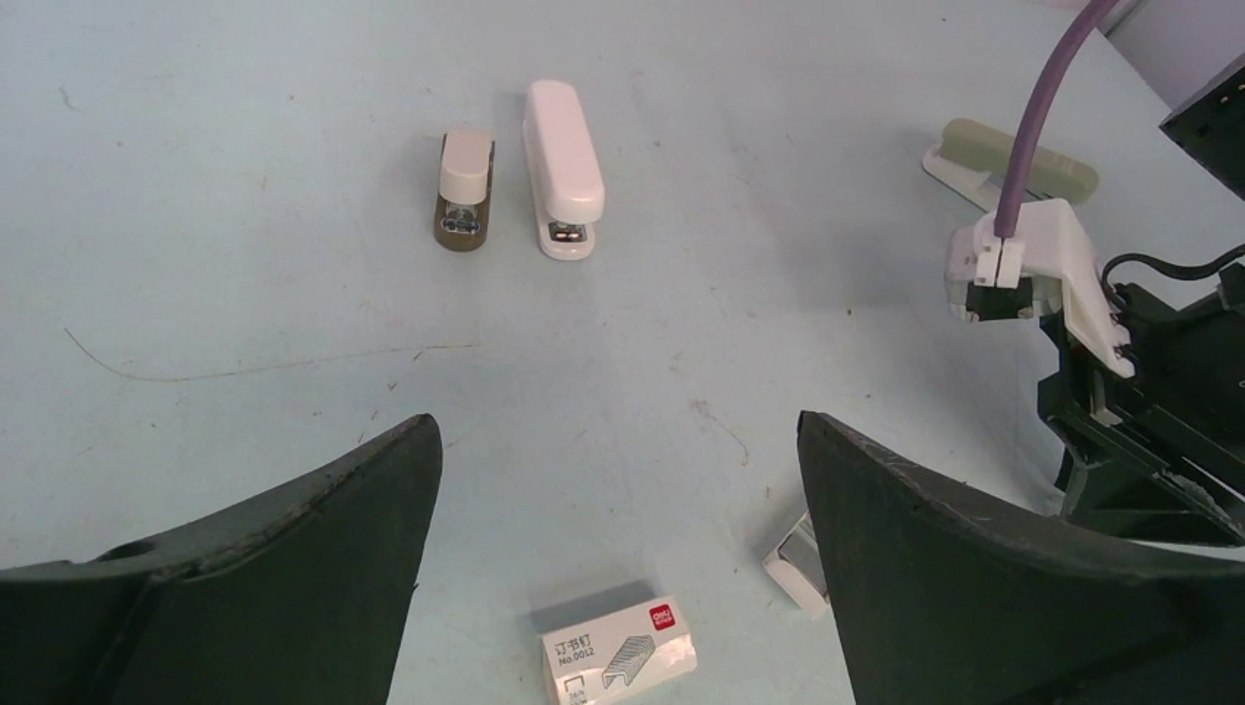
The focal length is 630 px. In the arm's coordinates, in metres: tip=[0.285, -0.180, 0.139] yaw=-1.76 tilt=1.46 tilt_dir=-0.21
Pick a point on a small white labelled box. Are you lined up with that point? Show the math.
Small white labelled box: pixel (615, 654)
Where the gripper would land if lowered vertically: (541, 570)
Gap right in the image ~ 0.027 m
Gap up in the image ~ -0.034 m
Image right, in the arm's axes = (cos(yaw), sin(yaw)) = (cos(-1.76), sin(-1.76)) = (-0.188, -0.982)
Image up, in the arm's axes = (-sin(yaw), cos(yaw)) = (0.982, -0.188)
Move = gap right * image right + gap up * image up = 0.027 * (-0.188, -0.982) + (-0.034) * (0.982, -0.188) = (-0.038, -0.020) m
Target = tip + move = (0.285, -0.180) + (-0.038, -0.020) = (0.247, -0.200) m
Distance to move = sqrt((-0.038)**2 + (-0.020)**2) = 0.043 m
Lined up (within 0.02 m)? 0.043 >= 0.02, so no
